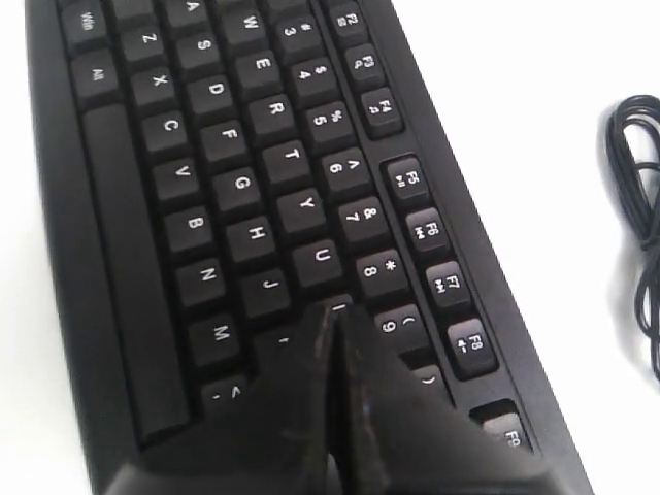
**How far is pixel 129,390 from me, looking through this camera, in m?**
Somewhere near 0.160 meters.

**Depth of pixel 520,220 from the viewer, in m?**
That's 0.193 meters.

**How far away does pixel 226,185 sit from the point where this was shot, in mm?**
Somewhere near 176 millimeters.

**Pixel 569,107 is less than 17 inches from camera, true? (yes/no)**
yes

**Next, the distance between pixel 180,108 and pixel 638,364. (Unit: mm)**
The distance is about 186 millimeters.

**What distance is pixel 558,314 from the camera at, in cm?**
Close to 18.3 centimeters.

